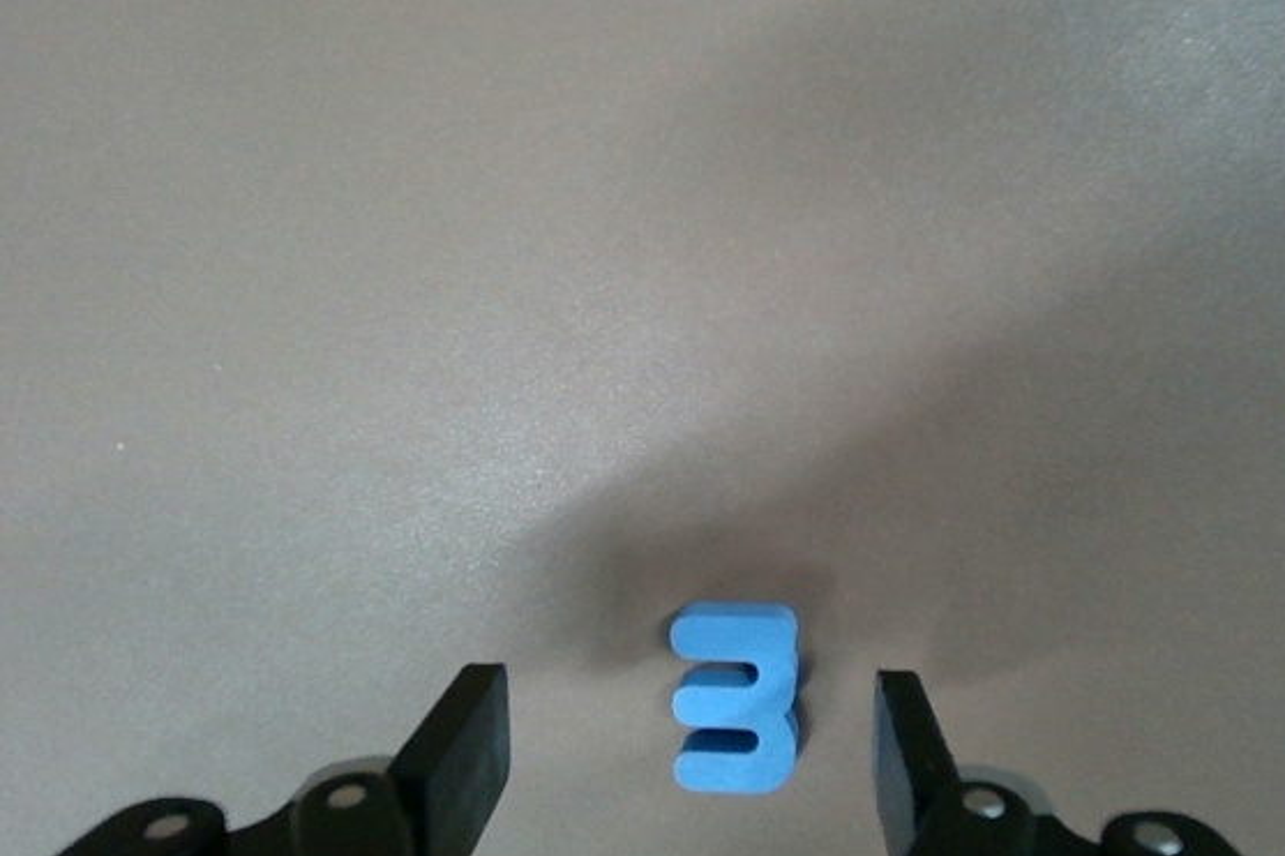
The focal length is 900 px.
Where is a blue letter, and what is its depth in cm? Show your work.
Position in the image: (739, 697)
Endpoints: (734, 603), (734, 792)
Size in pixels = 792 − 603 = 189 px
Actual size ≈ 3.8 cm
Distance = focal length × actual size / size in pixels = 900 × 3.8 / 189 = 18.1 cm
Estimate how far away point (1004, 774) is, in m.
0.18
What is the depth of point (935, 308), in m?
0.17
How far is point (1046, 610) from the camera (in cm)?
17.4
